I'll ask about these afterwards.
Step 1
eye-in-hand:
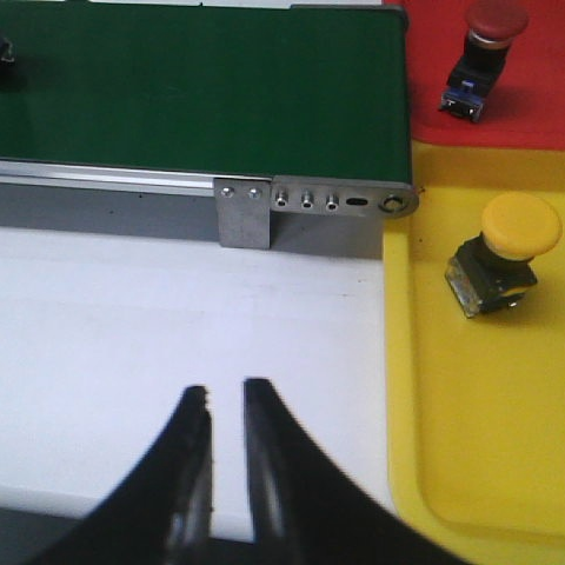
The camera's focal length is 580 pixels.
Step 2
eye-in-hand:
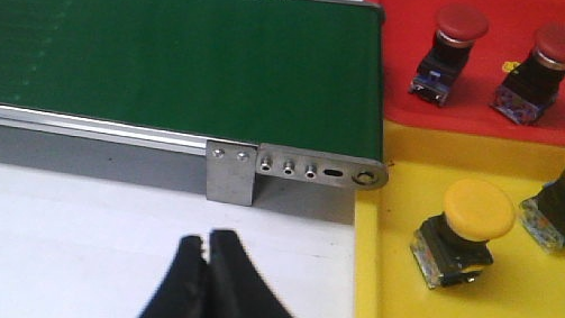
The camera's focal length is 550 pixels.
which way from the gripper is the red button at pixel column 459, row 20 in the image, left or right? right
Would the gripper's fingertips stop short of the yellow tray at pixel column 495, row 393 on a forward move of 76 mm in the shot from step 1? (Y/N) Y.
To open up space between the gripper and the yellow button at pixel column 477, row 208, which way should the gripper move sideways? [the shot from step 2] left
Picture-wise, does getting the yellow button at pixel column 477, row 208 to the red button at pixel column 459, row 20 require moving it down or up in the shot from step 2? up
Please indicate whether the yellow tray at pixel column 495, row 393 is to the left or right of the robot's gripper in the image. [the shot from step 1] right
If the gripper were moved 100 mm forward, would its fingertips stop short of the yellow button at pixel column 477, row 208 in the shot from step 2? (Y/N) Y.
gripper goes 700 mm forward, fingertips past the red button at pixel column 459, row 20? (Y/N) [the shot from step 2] Y.
